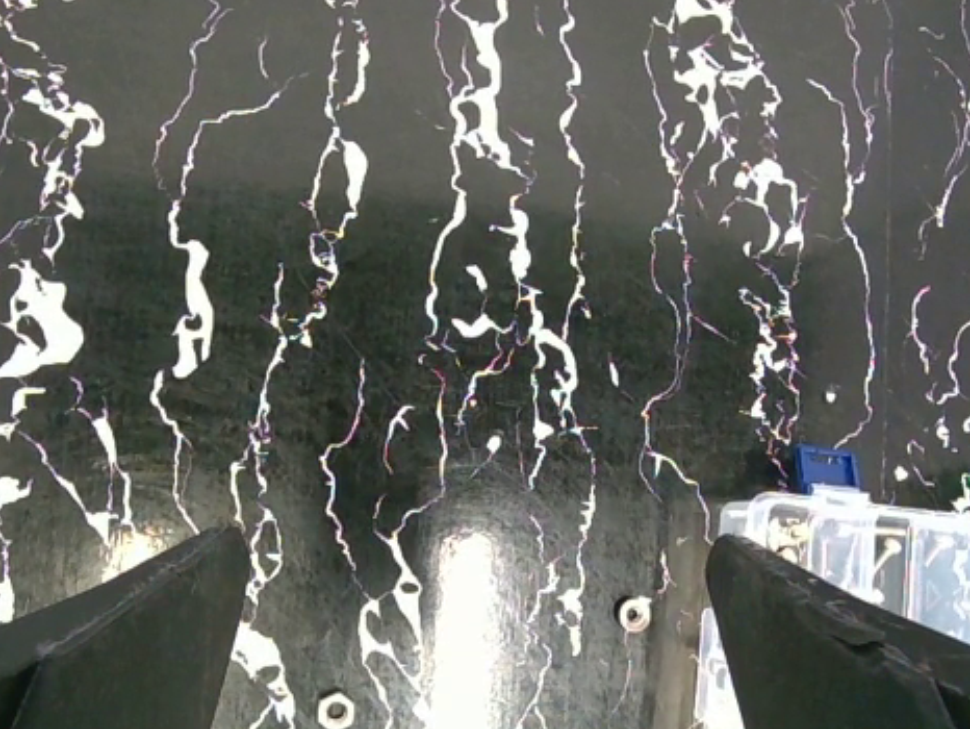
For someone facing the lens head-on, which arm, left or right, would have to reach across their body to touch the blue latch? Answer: right
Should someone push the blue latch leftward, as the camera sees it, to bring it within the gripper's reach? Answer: yes
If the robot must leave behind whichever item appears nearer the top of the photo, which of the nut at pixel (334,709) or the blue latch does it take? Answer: the nut
